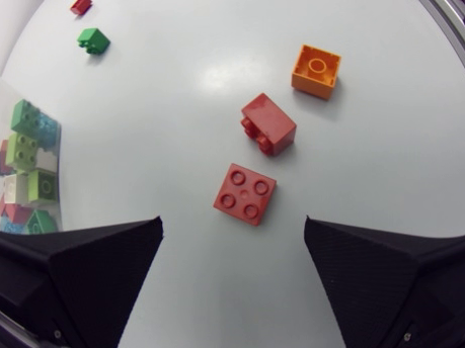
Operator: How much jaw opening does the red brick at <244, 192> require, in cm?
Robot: 3.2 cm
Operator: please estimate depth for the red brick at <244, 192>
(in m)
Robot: 0.143 m
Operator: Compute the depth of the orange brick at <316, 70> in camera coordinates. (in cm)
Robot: 15.8 cm
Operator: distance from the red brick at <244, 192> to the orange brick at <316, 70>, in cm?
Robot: 10.8 cm
